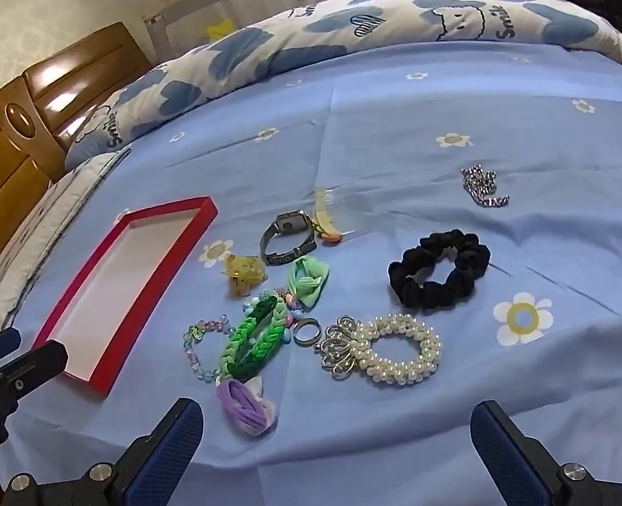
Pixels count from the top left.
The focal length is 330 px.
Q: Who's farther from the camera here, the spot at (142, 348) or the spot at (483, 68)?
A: The spot at (483, 68).
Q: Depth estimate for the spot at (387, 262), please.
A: 29.2 centimetres.
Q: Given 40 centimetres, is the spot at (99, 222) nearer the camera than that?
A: No.
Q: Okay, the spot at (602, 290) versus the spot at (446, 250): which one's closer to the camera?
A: The spot at (602, 290).
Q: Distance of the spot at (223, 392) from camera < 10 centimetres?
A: No.
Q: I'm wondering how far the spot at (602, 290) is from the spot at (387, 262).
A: 19.4 centimetres.
